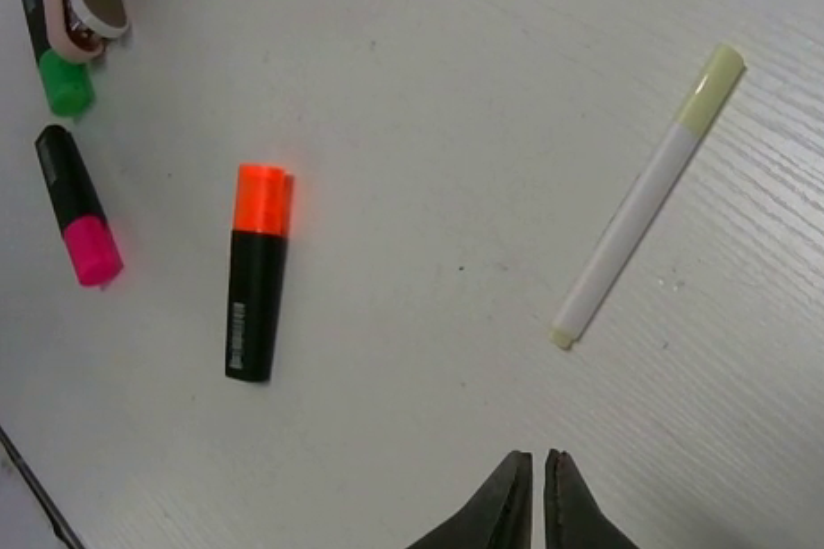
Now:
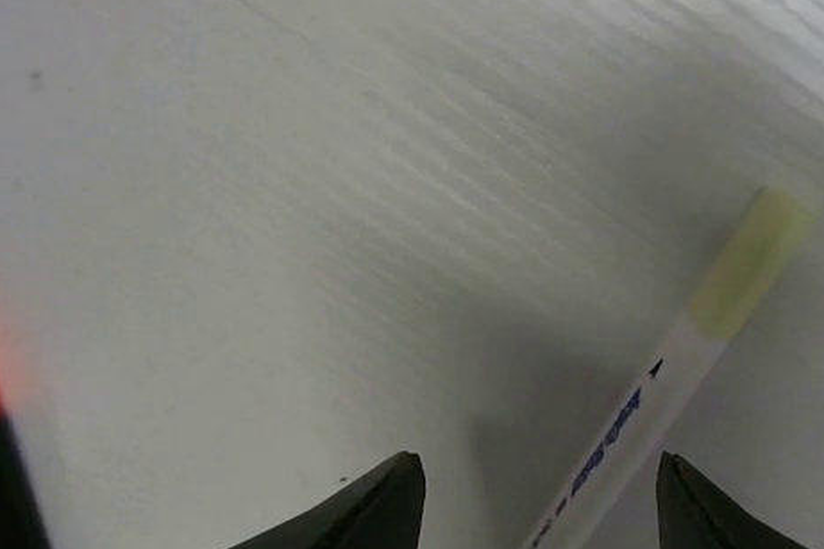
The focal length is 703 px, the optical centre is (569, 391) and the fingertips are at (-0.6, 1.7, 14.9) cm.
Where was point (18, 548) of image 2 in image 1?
[260, 325]
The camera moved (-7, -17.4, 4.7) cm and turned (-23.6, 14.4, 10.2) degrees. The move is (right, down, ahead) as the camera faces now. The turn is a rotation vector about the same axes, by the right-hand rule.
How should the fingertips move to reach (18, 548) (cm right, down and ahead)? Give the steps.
Same point in image 1: (260, 325)
Lens distortion: small
Without the rotation = (260, 325) rotated by (23.6, -14.4, -10.2) degrees = (-87, 57)
Disparity in y = 57 - 548 = -491 px
Pixels from centre = 57 - 391 = -334 px
Depth = (focal length * move down - pixels from centre * move ahead) / disparity = (703 * (-17.4) - (-334) * 4.7) / (-491) = (-12232.2 - (-1569.8)) / (-491) = -10662.4 / (-491) = 21.7 cm
Right of the camera ≈ -17.3 cm
Down from the camera ≈ 4.9 cm
Offset = (right, down, depth) - fingertips = (-17.3, 4.9, 21.7) - (-0.6, 1.7, 14.9) = (-16.7, 3.2, 6.8) cm
If I closed now, would that point be between the fingertips? no
